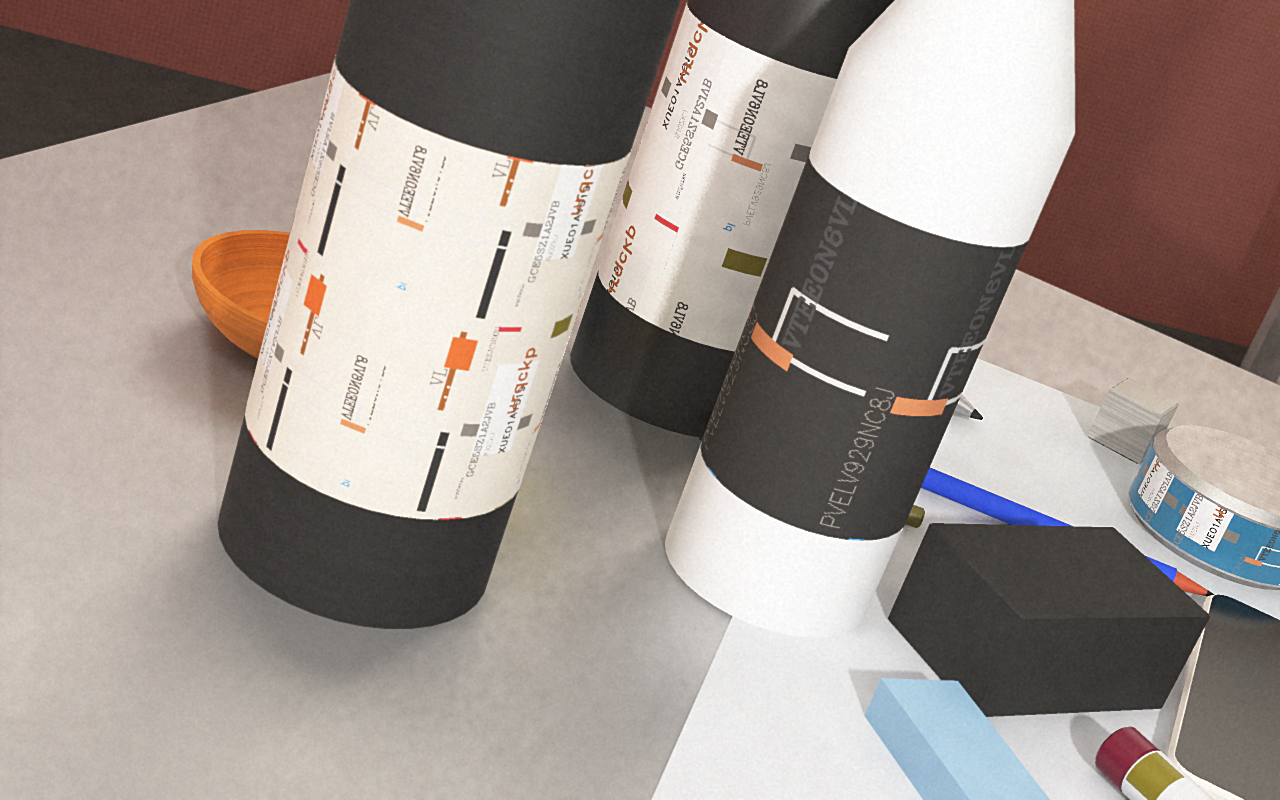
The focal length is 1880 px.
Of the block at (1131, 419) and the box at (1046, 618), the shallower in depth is the box.
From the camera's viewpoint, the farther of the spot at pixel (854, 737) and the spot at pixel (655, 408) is the spot at pixel (655, 408).
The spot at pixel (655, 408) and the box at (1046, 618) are twenty centimetres apart.
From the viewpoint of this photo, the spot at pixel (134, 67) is three hundred fifty-nine centimetres away.
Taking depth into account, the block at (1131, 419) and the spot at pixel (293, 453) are forty-six centimetres apart.
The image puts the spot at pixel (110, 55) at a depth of three hundred sixty-one centimetres.
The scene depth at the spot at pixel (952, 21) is fifty-six centimetres.
